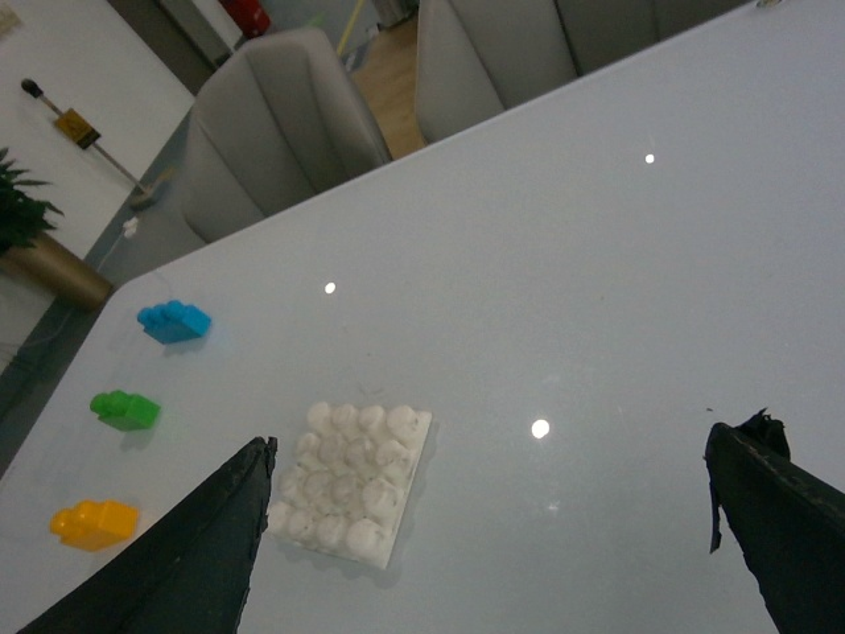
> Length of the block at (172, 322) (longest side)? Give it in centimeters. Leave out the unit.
9.1
